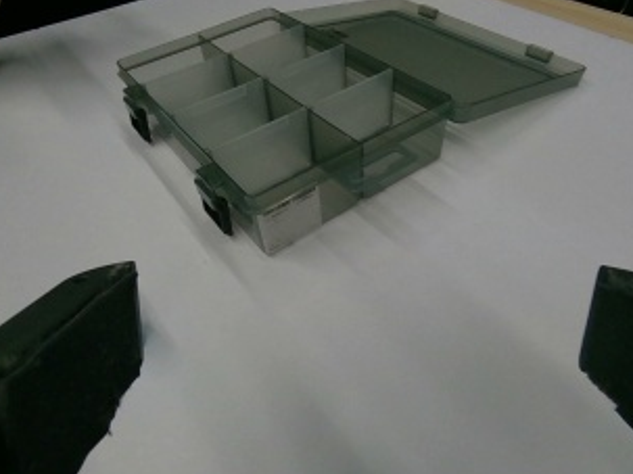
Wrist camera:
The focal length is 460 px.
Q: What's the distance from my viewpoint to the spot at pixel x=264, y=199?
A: Approximately 20.8 centimeters.
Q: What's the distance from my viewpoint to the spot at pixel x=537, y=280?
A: Approximately 21.4 centimeters.
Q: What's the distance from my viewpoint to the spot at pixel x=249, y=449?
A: Approximately 17.2 centimeters.
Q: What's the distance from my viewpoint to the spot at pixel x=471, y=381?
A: Approximately 18.3 centimeters.
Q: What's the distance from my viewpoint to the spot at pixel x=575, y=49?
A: Approximately 36.3 centimeters.
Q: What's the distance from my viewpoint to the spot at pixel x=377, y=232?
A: Approximately 24.4 centimeters.
